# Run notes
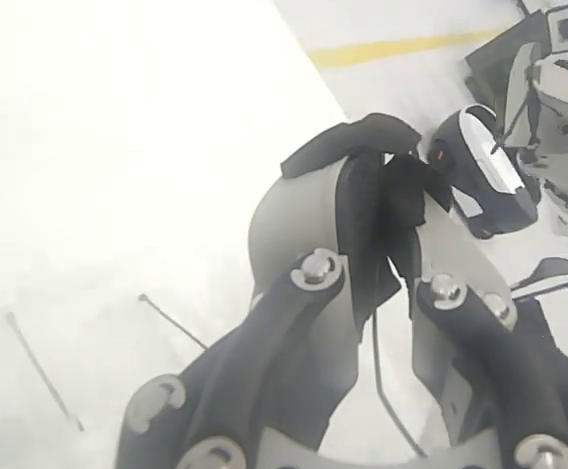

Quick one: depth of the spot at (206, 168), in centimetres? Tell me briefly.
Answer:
Approximately 47.2 cm.
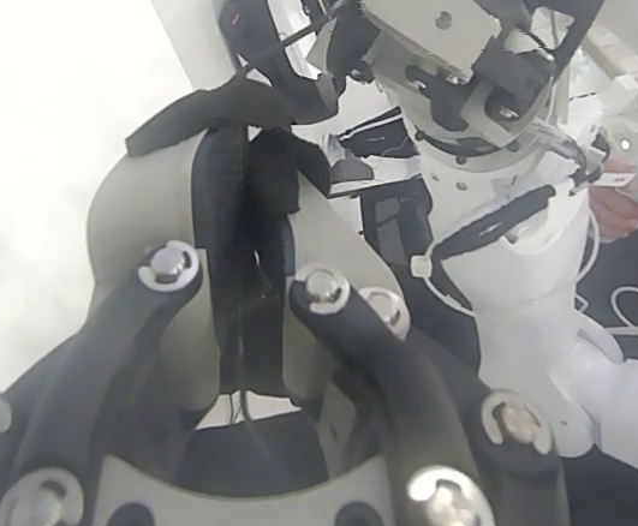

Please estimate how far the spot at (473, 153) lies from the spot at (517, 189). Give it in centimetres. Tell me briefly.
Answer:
Just about 3.8 cm.
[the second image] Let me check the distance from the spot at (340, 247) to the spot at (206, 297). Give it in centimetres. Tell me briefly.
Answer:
They're about 2.8 cm apart.
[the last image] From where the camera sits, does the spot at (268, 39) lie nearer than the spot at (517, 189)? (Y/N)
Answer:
N
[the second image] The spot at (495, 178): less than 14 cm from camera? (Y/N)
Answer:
N
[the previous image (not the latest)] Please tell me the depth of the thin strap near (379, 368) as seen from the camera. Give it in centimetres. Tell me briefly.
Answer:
Approximately 51.6 cm.
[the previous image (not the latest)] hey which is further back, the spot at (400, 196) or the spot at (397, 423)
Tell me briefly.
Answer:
I think the spot at (397, 423).
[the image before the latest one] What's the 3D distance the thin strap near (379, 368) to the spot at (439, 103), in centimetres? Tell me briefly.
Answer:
Roughly 243.4 cm.
